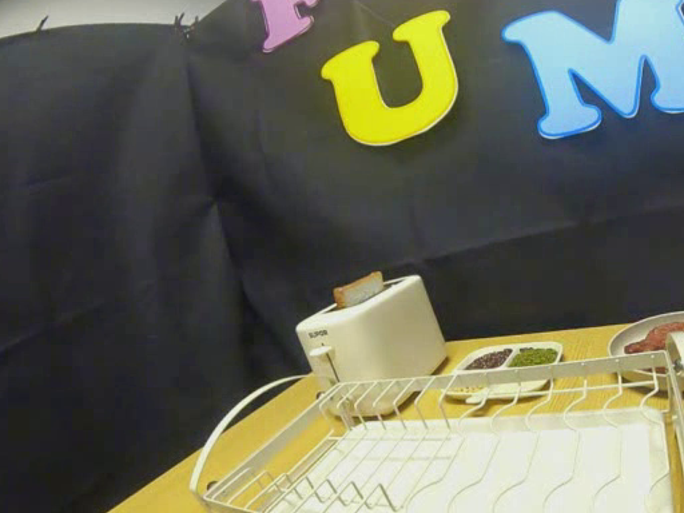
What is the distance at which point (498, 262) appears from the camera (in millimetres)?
734

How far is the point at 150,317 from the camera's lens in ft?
3.14

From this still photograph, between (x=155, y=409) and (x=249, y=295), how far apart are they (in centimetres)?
41.4

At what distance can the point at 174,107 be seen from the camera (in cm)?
108.8

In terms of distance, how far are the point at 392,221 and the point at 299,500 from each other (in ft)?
2.01

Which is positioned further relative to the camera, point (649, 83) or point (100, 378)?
point (100, 378)

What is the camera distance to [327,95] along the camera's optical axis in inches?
35.78

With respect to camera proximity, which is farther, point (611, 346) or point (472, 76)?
point (472, 76)

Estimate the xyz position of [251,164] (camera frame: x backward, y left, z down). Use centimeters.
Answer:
(-107.7, 23.6, -26.8)

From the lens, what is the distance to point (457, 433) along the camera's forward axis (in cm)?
41.5

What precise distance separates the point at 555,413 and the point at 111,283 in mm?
933

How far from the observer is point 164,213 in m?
1.03

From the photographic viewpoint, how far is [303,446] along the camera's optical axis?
1.675 feet

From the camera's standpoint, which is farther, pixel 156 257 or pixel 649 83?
pixel 156 257

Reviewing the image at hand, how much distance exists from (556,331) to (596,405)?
326 millimetres

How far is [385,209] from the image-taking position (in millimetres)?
861

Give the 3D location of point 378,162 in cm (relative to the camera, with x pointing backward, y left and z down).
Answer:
(-85.6, -6.2, -21.5)

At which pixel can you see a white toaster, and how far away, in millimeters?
(373, 333), 559 millimeters

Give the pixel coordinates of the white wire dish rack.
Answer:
[470,470]
